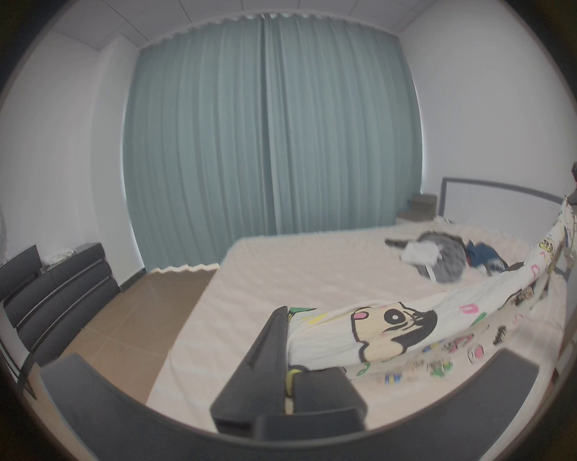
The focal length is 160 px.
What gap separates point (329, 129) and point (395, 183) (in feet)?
2.972

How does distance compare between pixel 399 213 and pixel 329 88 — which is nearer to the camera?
pixel 329 88

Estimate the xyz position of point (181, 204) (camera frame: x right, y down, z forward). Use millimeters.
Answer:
(-1039, -248, 1317)

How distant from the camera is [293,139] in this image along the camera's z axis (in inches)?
47.50

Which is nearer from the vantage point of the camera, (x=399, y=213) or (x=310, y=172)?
(x=310, y=172)

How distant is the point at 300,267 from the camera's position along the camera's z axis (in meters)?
0.691

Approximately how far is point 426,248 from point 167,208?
2.033 m

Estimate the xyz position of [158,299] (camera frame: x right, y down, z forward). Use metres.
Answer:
(-1.175, 0.627, 1.081)

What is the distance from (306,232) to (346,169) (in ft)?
2.238

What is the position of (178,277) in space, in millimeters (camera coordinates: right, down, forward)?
(-1191, 515, 1432)

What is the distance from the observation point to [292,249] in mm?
901

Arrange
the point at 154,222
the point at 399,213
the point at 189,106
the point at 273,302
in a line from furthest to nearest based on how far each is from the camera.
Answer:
the point at 399,213, the point at 154,222, the point at 189,106, the point at 273,302

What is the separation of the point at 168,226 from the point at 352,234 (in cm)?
173.2

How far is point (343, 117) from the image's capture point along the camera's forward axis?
46.29 inches

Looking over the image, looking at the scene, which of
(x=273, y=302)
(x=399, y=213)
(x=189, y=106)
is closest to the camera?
(x=273, y=302)

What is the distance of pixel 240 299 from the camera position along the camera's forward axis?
50.4cm

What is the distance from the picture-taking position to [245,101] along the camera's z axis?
1084 millimetres

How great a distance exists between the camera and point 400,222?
1535mm

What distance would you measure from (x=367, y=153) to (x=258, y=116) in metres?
1.037

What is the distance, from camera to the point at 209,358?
28.5 cm

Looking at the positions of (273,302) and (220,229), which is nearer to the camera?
(273,302)

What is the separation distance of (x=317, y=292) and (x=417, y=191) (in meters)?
1.897

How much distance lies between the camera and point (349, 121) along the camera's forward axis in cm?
118.6
